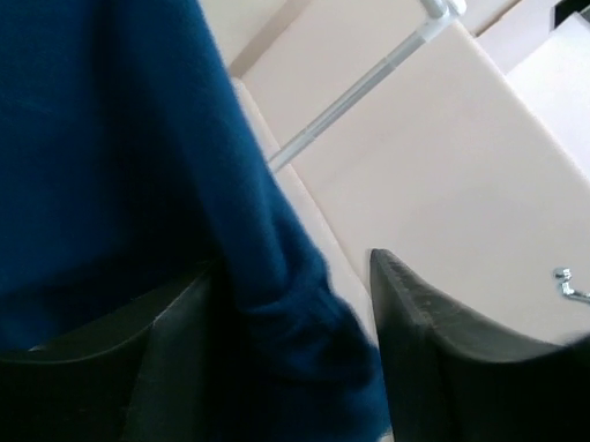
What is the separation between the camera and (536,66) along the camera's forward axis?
5.625 ft

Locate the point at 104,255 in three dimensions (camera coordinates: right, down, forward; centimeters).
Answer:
(-6.5, 1.2, 15.8)

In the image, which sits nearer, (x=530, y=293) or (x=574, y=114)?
(x=530, y=293)

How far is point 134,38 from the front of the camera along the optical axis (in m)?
0.12

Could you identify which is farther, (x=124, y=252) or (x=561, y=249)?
(x=561, y=249)

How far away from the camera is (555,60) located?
5.527ft

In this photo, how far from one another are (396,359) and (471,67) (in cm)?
69.6

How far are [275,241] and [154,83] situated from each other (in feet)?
0.18

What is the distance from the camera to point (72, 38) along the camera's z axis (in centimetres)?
12.9

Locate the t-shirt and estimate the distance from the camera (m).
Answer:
(84, 132), 0.143 m

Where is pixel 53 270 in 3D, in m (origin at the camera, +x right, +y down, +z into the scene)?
(-0.080, 0.016, 0.153)

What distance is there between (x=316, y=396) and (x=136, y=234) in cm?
8.0

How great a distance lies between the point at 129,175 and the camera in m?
0.15

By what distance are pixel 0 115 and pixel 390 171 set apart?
672 millimetres

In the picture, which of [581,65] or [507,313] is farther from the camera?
[581,65]

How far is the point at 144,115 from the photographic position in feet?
0.45

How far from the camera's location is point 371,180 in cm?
77.4

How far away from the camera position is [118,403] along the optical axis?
6.4cm
